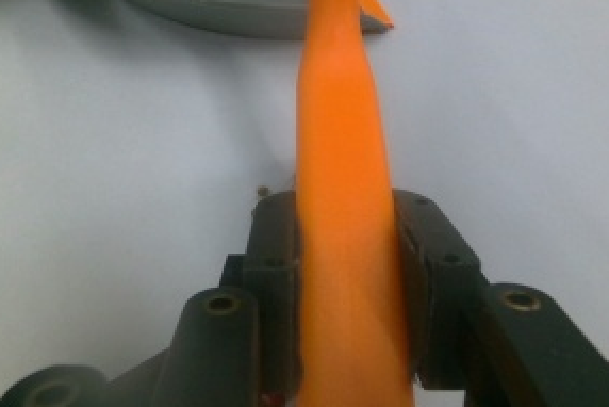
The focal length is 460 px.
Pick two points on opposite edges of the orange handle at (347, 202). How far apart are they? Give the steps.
Actual span ≈ 1.8 cm
Edge pixels: (299, 202), (392, 202)
Span in pixels = 392 − 299 = 93 px
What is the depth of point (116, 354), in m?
0.146
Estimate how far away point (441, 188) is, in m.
0.193
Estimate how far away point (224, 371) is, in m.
0.056
